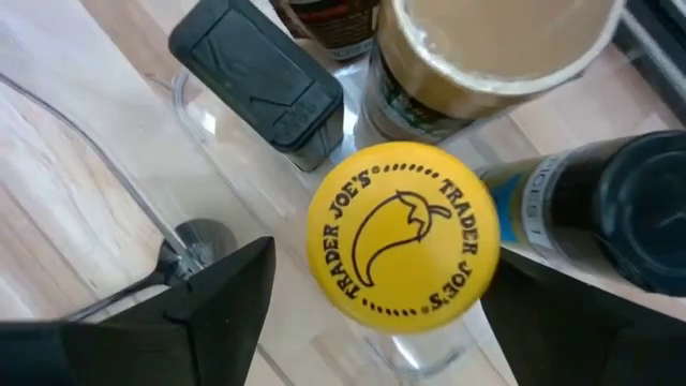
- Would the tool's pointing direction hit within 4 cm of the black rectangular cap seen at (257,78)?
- No.
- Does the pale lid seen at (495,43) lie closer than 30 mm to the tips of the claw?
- No.
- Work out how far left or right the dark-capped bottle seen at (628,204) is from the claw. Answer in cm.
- 6.5 cm to the right.
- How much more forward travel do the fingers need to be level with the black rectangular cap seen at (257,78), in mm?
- 23 mm.
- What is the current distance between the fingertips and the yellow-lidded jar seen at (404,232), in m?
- 0.028 m.
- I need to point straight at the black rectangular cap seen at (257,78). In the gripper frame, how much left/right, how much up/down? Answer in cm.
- 3.8 cm to the left, 5.1 cm up.
